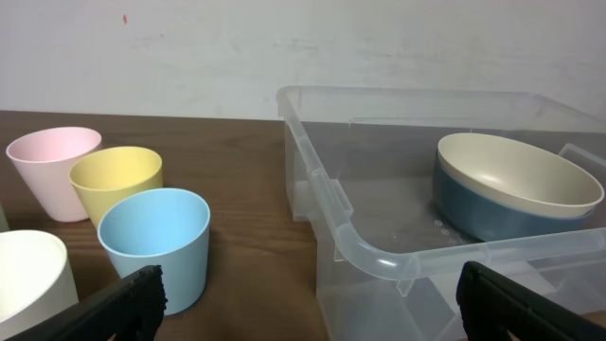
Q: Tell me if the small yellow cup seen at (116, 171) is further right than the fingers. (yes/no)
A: no
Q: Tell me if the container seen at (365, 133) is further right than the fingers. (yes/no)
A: yes
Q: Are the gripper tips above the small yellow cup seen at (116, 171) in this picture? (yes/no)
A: No.
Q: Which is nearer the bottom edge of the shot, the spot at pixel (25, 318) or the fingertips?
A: The spot at pixel (25, 318) is nearer the bottom of the shot than the fingertips.
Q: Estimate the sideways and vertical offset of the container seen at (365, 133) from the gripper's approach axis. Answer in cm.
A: To center the container seen at (365, 133) on the tool axis, the gripper moves 8.0 cm to the right and 6.4 cm down.
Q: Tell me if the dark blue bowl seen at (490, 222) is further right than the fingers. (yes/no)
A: yes
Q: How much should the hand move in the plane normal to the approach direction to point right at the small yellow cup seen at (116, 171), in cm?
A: Move the gripper 19.3 cm to the left and 6.6 cm down.
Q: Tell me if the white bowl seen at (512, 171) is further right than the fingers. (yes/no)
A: yes
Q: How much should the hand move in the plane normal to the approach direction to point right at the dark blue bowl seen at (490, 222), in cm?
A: To center the dark blue bowl seen at (490, 222) on the tool axis, the gripper moves 20.6 cm to the right and 12.7 cm down.
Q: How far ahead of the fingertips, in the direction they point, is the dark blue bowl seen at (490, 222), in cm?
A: It's 20.8 cm.
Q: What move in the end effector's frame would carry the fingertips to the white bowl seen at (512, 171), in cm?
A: In the end effector's own frame, reaching the white bowl seen at (512, 171) takes a move of 28.2 cm to the right, 11.1 cm down and 30.3 cm forward.
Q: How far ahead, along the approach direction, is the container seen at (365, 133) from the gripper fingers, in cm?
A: Roughly 32.6 cm.
